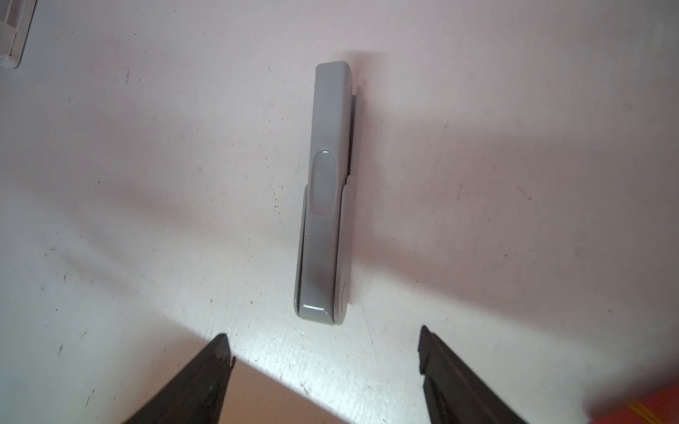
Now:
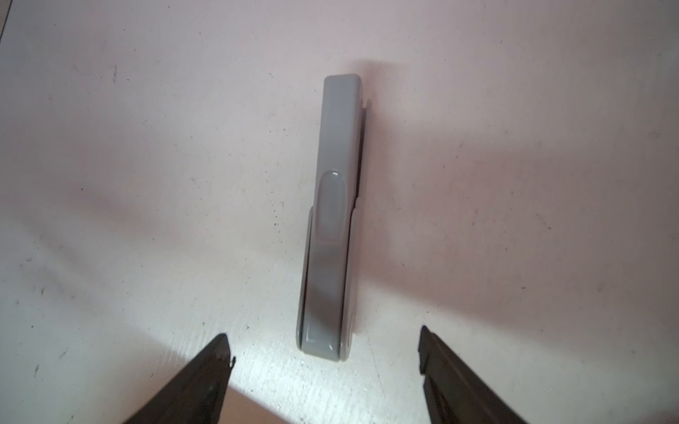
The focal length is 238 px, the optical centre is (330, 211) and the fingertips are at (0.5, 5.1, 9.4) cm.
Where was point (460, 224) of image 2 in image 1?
[446, 198]
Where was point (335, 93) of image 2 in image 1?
[325, 79]
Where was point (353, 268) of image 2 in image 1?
[345, 241]
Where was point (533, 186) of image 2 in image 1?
[515, 161]
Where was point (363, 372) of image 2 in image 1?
[358, 340]
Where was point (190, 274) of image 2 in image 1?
[198, 255]
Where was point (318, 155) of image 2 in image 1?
[311, 137]
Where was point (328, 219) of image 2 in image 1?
[321, 194]
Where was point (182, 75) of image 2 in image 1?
[188, 73]
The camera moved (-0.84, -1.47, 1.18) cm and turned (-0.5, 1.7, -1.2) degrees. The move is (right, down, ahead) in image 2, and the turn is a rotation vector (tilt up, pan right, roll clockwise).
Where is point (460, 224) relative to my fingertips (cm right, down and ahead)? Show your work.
Match in image 1: (446, 198)
Lens distortion: small, but non-square pixels can throw off triangulation
Depth ≈ 14.5 cm
Right of the camera = (x − centre x) × depth ÷ focal length = (460 − 330) × 14.5 ÷ 238 = 7.9 cm
Down from the camera = (y − centre y) × depth ÷ focal length = (224 − 211) × 14.5 ÷ 238 = 0.8 cm
Offset = (right, down, depth) − fingertips = (7.9, 0.8, 14.5) − (0.5, 5.1, 9.4) = (7.4, -4.3, 5.1) cm
Between the fingers? no
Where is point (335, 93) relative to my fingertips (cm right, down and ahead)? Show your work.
Match in image 1: (325, 79)
Lens distortion: small, but non-square pixels can throw off triangulation
Depth ≈ 13.1 cm
Right of the camera ≈ 0.2 cm
Down from the camera ≈ -6.0 cm
Offset = (right, down, depth) − fingertips = (0.2, -6.0, 13.1) − (0.5, 5.1, 9.4) = (-0.3, -11.1, 3.7) cm
Between the fingers? no
